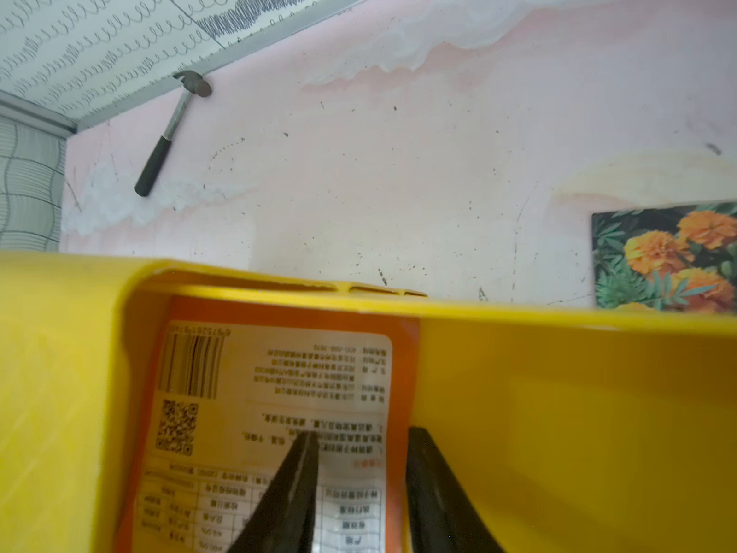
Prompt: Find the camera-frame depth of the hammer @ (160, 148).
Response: roughly 15.6 inches

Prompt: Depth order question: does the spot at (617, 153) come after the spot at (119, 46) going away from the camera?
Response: nope

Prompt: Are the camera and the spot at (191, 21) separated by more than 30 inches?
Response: nope

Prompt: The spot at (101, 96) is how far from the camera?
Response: roughly 18.8 inches

